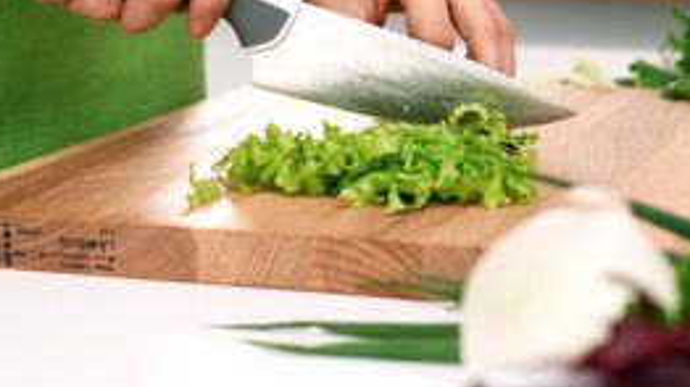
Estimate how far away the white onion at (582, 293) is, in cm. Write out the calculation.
Opposite edges: (461, 362), (672, 263)
Physical size ≈ 8.6 cm
Apparent size = √((672 - 461)² + (362 - 263)²) = 233 px
Focal length ≈ 1640 px
Distance from the camera = focal length · physical size / apparent size = 1640 · 8.6 / 233 = 60.5 cm
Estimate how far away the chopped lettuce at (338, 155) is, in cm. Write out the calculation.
Opposite edges: (189, 174), (536, 152)
Physical size ≈ 22.1 cm
Apparent size = √((536 - 189)² + (174 - 152)²) = 348 px
Distance from the camera = focal length · physical size / apparent size = 1640 · 22.1 / 348 = 104.1 cm
